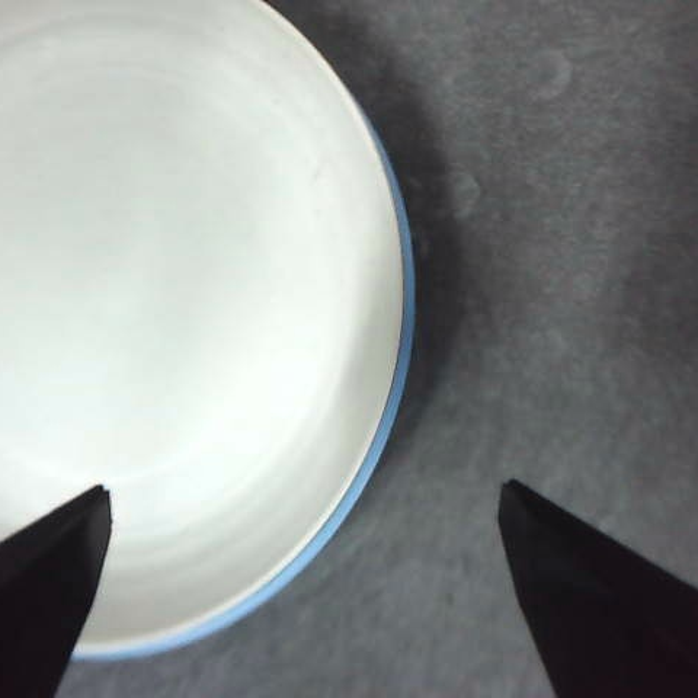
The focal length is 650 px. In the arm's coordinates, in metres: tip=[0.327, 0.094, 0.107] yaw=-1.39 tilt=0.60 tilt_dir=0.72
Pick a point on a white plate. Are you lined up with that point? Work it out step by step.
White plate: at (121, 243)
Where the gripper would land if it went straight down: (393, 479)
Offset right in the picture: about -0.090 m
Offset up in the picture: about 0.076 m
Picture right, in the arm's axes = (cos(yaw), sin(yaw)) = (cos(-1.39), sin(-1.39)) = (0.180, -0.984)
Picture up, in the arm's axes = (-sin(yaw), cos(yaw)) = (0.984, 0.180)
Move = offset right * picture right + offset up * picture up = -0.090 * (0.180, -0.984) + 0.076 * (0.984, 0.180) = (0.059, 0.102) m
Target = tip + move = (0.327, 0.094) + (0.059, 0.102) = (0.386, 0.196) m
Length of the move = sqrt(0.059^2 + 0.102^2) = 0.118 m
Lined up (within 0.02 m)? 0.118 >= 0.02, so no
